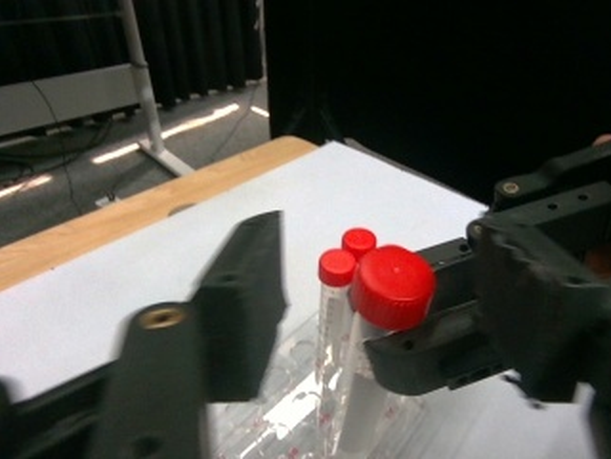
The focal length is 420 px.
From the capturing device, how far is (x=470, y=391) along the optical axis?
29.8 centimetres

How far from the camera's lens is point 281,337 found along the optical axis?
343mm

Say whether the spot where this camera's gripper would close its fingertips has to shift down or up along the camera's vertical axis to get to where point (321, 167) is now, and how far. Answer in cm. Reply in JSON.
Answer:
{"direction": "up", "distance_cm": 9.2}

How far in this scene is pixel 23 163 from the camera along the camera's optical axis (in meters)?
1.804

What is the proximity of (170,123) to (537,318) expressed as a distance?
7.417 ft

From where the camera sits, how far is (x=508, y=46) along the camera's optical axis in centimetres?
89.5

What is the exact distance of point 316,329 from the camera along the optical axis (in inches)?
13.70

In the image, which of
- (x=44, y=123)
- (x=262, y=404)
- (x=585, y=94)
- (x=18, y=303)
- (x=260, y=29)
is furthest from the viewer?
(x=260, y=29)

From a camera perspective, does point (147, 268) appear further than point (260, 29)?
No

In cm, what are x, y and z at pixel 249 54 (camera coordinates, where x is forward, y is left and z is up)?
(251.2, 33.0, 104.4)

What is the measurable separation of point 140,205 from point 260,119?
178.3 centimetres

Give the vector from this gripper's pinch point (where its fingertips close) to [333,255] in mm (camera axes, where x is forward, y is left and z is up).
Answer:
(117, 4, -7)

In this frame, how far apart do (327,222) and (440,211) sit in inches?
5.45

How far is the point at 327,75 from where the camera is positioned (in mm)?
1475

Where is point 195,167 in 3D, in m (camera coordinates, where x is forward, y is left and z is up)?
(1.807, 0.460, 0.263)

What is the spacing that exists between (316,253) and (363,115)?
3.592ft

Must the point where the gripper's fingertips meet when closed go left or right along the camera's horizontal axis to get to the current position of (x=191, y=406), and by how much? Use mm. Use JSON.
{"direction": "left", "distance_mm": 34}

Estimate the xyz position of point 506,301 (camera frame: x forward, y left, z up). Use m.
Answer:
(0.080, -0.041, -0.014)

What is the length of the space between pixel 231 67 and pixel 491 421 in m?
2.500

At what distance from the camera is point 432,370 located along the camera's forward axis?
10.9cm

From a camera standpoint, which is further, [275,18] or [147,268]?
[275,18]

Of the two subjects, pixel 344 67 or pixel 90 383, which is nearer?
pixel 90 383

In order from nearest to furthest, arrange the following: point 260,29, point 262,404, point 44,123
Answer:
1. point 262,404
2. point 44,123
3. point 260,29

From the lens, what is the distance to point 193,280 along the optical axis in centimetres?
39.4

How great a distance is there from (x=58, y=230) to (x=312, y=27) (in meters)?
1.178

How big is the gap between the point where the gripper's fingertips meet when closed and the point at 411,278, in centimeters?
1.1

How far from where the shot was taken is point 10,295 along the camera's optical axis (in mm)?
380
